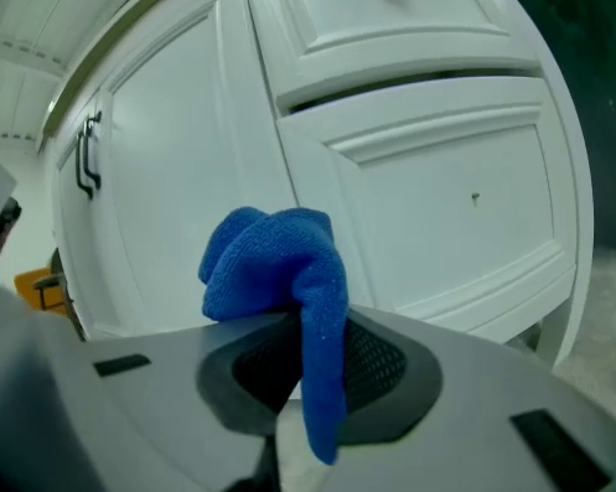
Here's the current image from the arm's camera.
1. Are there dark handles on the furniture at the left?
Yes, there are dark handles on the white doors at the left.
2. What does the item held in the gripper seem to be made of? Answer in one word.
Fabric
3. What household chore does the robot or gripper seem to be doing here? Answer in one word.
Wiping
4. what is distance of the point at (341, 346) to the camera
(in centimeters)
Roughly 9.1 centimetres
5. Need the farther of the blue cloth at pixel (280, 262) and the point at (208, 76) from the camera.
The point at (208, 76)
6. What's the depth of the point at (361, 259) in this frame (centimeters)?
Roughly 14.4 centimetres
